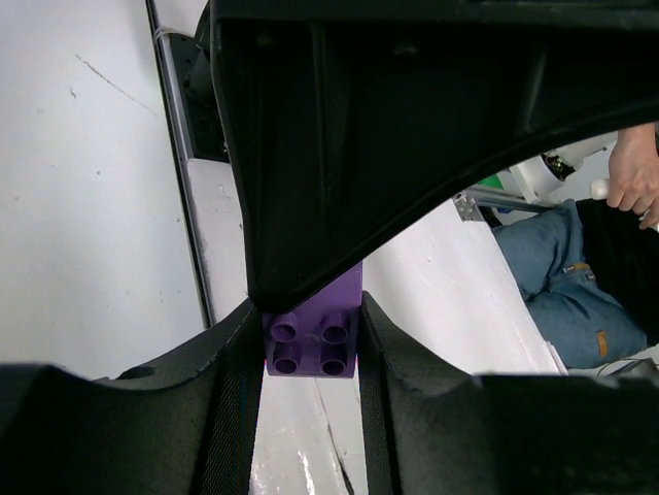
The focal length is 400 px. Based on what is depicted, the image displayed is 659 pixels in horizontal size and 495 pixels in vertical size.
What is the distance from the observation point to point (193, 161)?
1.446 feet

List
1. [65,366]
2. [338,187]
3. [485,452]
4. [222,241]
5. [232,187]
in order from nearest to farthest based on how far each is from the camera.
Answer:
[485,452] < [338,187] < [65,366] < [222,241] < [232,187]

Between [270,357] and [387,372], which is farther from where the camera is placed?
[270,357]

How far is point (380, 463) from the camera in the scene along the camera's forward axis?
8.1 centimetres

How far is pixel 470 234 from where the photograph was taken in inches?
29.26

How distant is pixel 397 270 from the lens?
57.1cm

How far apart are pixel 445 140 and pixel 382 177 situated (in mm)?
15

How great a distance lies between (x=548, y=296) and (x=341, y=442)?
68.6 cm

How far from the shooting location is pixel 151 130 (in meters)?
0.434

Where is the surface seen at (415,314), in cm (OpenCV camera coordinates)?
(11.9, 8.7, 55.1)

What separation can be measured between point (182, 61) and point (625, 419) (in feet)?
1.836

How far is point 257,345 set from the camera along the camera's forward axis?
0.387 ft

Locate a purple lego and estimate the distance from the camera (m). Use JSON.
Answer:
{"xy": [313, 334], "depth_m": 0.127}

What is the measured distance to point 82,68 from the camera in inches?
16.51

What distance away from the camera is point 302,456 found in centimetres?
36.2

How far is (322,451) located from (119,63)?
1.531ft

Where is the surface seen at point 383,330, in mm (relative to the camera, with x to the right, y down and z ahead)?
(14, 21, 104)

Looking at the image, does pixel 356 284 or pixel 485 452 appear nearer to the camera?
pixel 485 452
